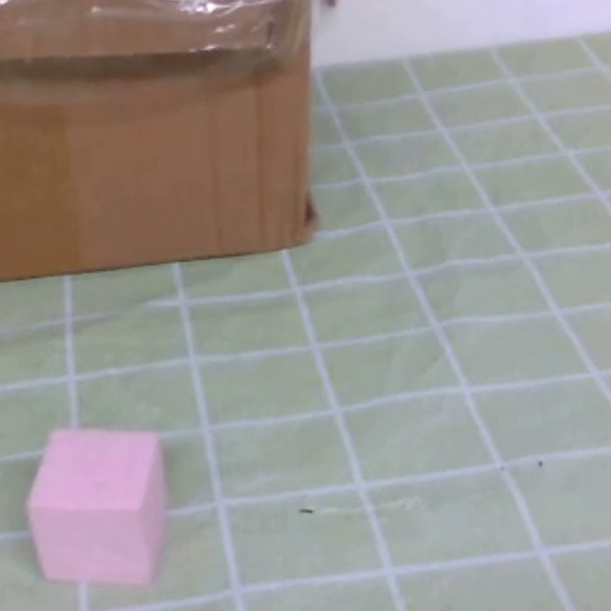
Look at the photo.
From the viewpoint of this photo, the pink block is 33.1 cm away.
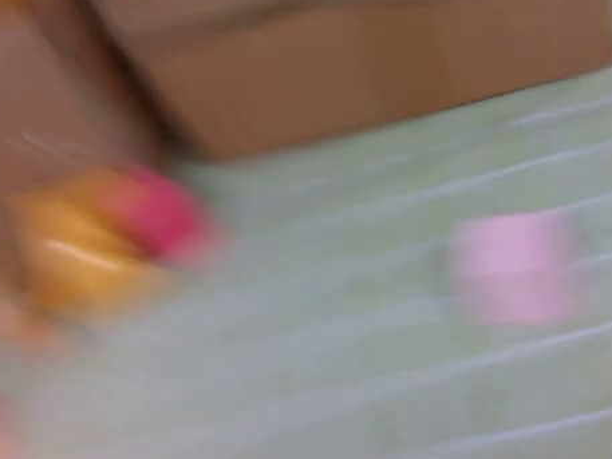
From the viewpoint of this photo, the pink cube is 33.4 cm away.
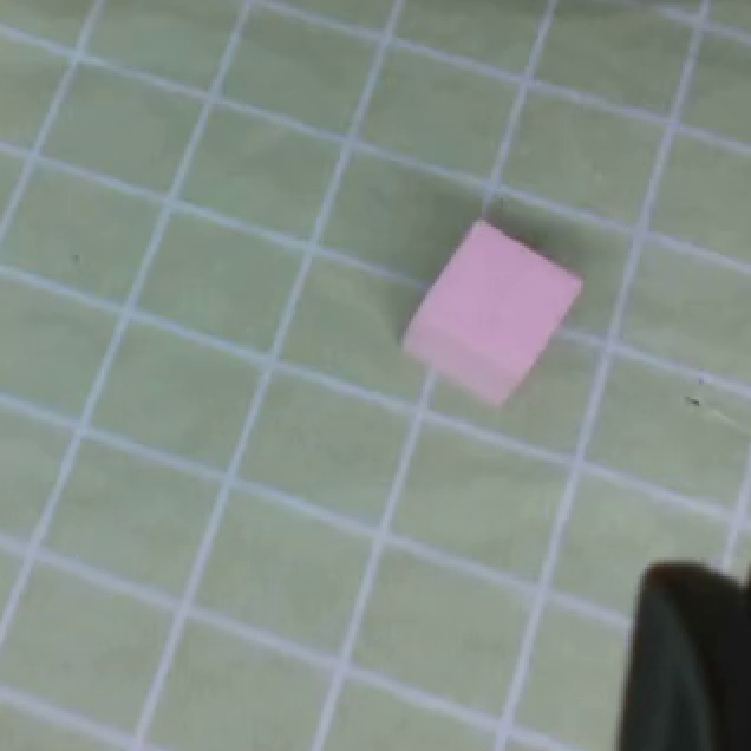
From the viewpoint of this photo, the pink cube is 40.3 cm away.
